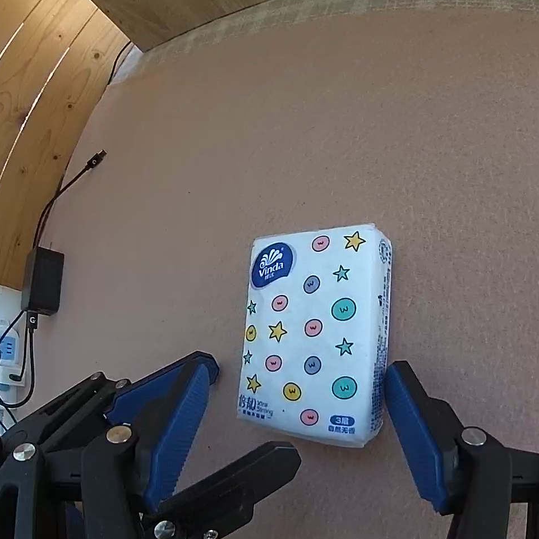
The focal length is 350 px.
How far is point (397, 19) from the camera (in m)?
0.162
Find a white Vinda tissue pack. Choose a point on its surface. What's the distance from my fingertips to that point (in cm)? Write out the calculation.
Where the fingertips would meet: at (297, 372), depth: about 12.9 cm
White Vinda tissue pack: at (315, 339), depth: about 11.4 cm
Ahead = object depth - fingertip depth = 11.4 - 12.9 = -1.5 cm
Right of the fingertips: about 0.6 cm
Down from the fingertips: about -1.6 cm
Distance = sqrt(ahead^2 + right^2 + down^2) = sqrt((-1.5)^2 + 0.6^2 + (-1.6)^2) = 2.3 cm
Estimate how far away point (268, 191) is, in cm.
18.1
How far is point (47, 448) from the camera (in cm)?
10.7
